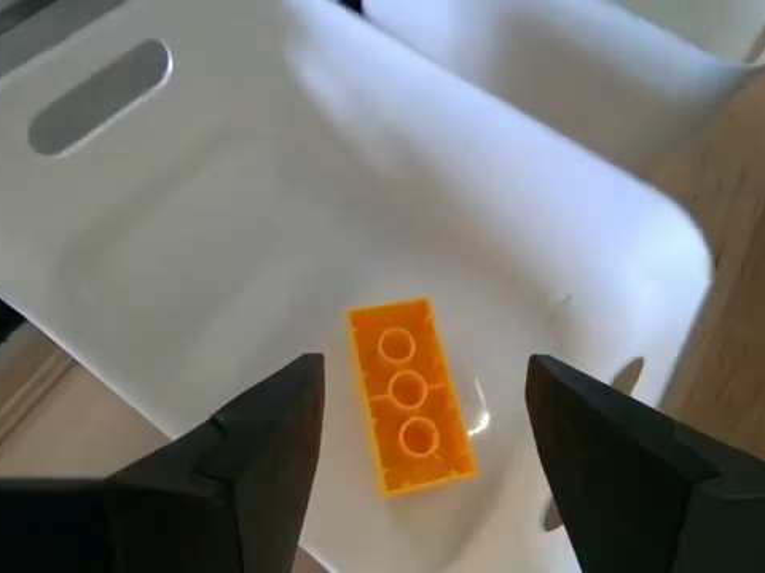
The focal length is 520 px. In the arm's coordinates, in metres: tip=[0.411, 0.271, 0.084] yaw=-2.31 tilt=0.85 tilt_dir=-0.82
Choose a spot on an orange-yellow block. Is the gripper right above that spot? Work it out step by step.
Orange-yellow block: pixel (421, 443)
Going straight down, the gripper lands at: (401, 446)
Error right in the image: about 0.007 m
Error up in the image: about 0.001 m
Image right, in the arm's axes = (cos(yaw), sin(yaw)) = (cos(-2.31), sin(-2.31)) = (-0.674, -0.739)
Image up, in the arm's axes = (-sin(yaw), cos(yaw)) = (0.739, -0.674)
Move = error right * image right + error up * image up = 0.007 * (-0.674, -0.739) + 0.001 * (0.739, -0.674) = (-0.004, -0.006) m
Target = tip + move = (0.411, 0.271) + (-0.004, -0.006) = (0.407, 0.265) m
Length of the move = sqrt((-0.004)^2 + (-0.006)^2) = 0.007 m
Lined up (within 0.02 m)? 0.007 < 0.02, so yes
